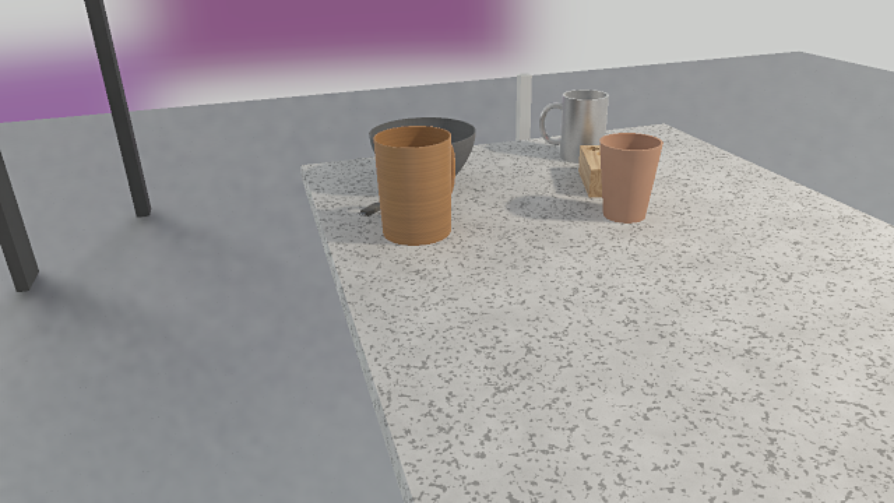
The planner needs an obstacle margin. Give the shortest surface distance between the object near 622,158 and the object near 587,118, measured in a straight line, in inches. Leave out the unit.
7.0
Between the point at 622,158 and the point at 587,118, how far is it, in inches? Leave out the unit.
9.9
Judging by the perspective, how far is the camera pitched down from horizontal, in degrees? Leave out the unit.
26
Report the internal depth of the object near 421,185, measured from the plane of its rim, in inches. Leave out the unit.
4.9
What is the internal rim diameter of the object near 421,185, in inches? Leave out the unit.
3.6
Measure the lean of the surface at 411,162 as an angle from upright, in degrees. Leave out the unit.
1
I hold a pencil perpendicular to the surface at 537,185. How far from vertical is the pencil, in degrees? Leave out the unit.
0
